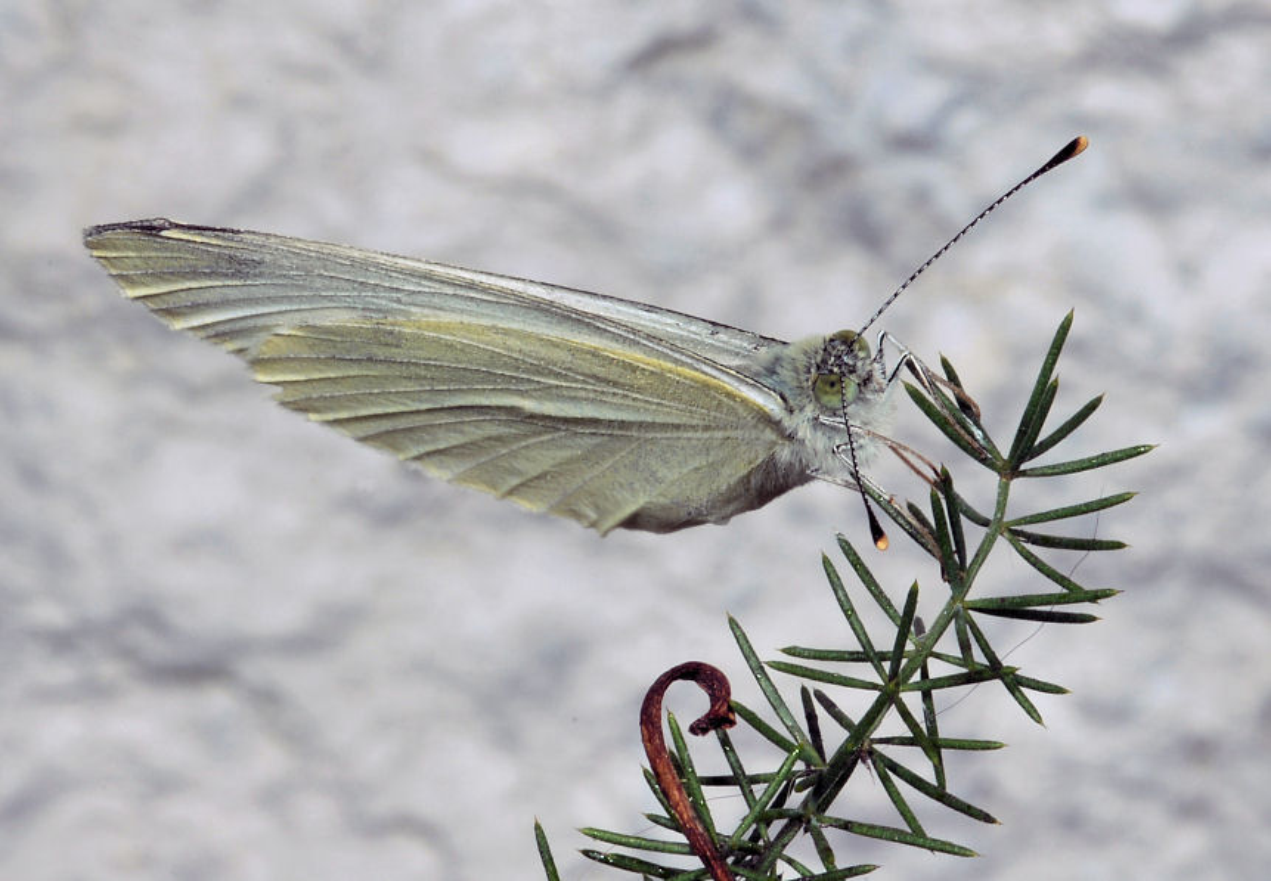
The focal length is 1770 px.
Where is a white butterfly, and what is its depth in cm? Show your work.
Location: (520, 375)
Edges: (92, 250), (874, 449)
Size in the image = √((874 - 92)² + (449 - 250)²) = 807 px
Actual size ≈ 3.1 cm
Distance = focal length · actual size / size in the image = 1770 · 3.1 / 807 = 6.8 cm
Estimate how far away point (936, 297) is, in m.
0.090
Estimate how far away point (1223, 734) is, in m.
0.087
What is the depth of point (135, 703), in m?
0.091
